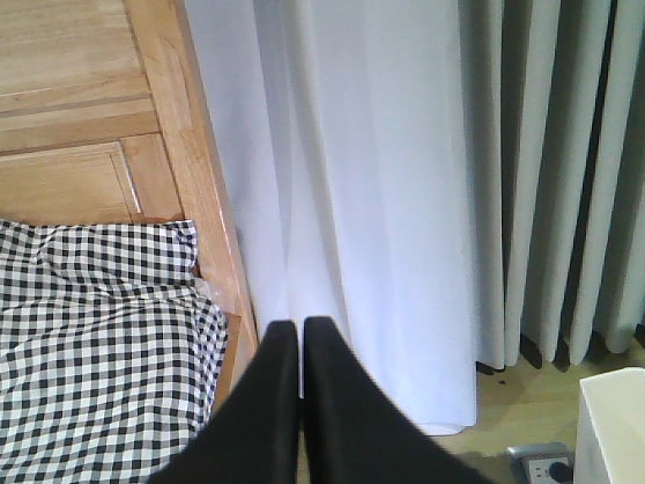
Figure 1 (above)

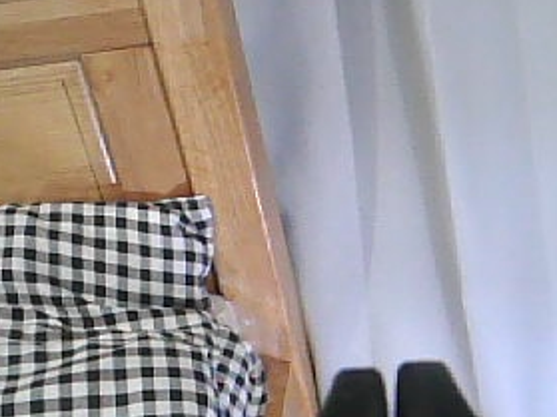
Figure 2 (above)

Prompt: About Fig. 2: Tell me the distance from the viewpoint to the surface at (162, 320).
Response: 34.9 in or so.

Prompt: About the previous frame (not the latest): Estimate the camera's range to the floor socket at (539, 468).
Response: It's 44.9 in away.

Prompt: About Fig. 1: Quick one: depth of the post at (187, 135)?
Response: The post at (187, 135) sits about 32.6 in away.

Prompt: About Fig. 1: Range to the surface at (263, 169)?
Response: Estimated at 38.9 in.

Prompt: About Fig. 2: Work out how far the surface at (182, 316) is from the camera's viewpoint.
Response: I'd estimate 35.4 in.

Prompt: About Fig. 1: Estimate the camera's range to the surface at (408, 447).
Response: About 2.9 in.

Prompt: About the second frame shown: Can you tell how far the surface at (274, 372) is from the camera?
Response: Somewhere near 38.8 in.

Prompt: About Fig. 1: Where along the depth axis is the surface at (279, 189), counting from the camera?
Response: Around 39.5 in.

